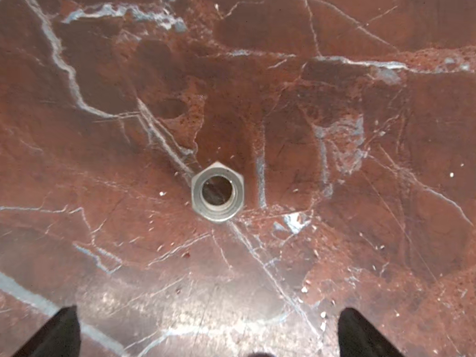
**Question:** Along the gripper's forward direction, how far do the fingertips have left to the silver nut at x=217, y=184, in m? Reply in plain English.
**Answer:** Ignoring sideways offset, the silver nut at x=217, y=184 is ahead of the fingertips along the tool axis by 0.065 meters.

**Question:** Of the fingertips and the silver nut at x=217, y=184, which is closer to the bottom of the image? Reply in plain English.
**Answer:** The fingertips are closer to the bottom edge than the silver nut at x=217, y=184.

